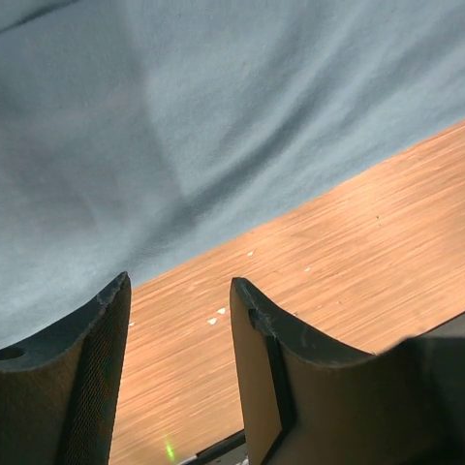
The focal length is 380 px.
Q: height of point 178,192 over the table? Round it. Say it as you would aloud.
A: Zero inches.
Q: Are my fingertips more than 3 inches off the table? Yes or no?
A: No.
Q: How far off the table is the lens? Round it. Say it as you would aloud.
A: Five inches.
